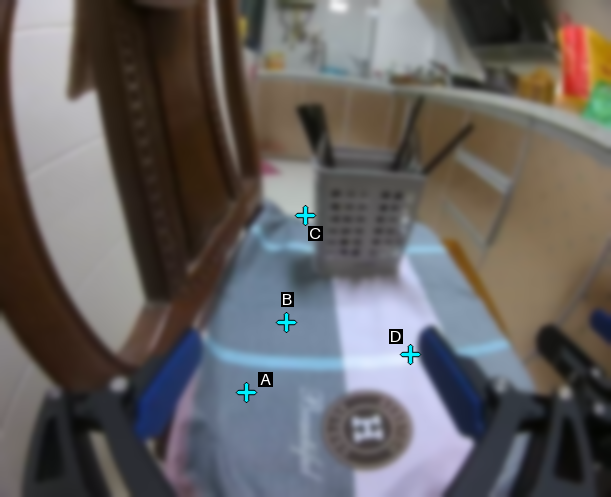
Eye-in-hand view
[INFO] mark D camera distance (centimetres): 26.5
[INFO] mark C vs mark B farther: mark C
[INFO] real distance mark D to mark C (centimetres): 119.3
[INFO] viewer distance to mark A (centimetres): 22.2
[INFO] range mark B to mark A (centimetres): 10.1
